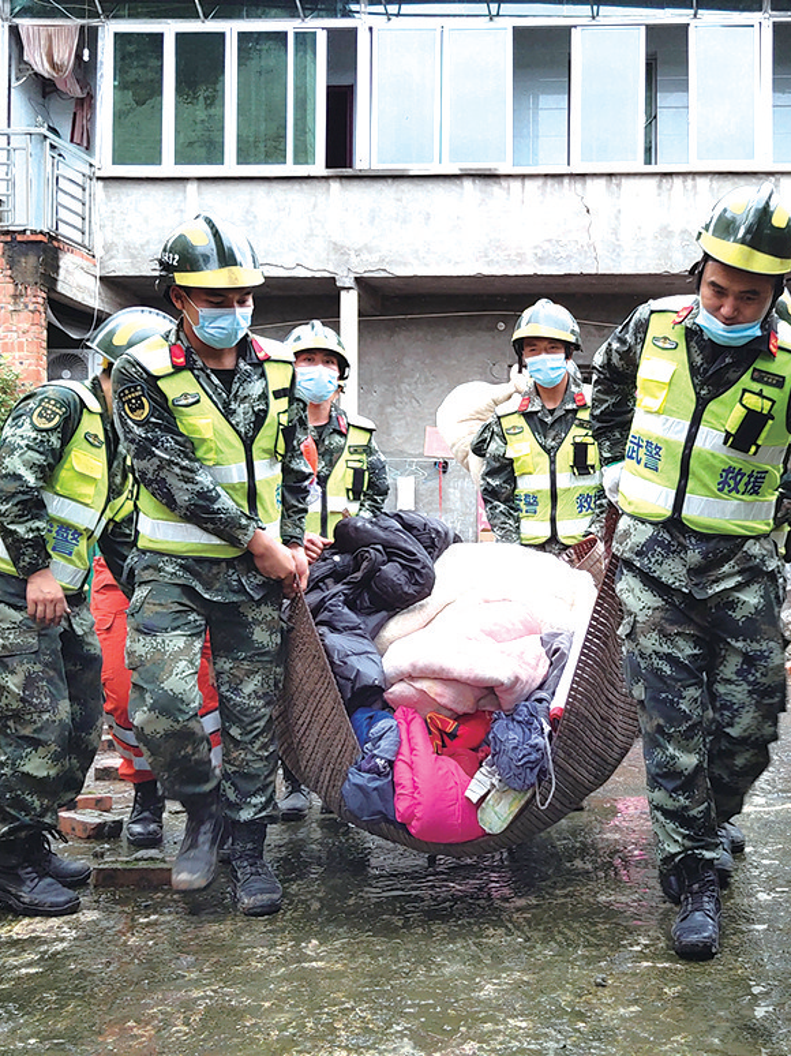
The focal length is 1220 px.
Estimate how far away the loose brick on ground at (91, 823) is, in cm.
478.5
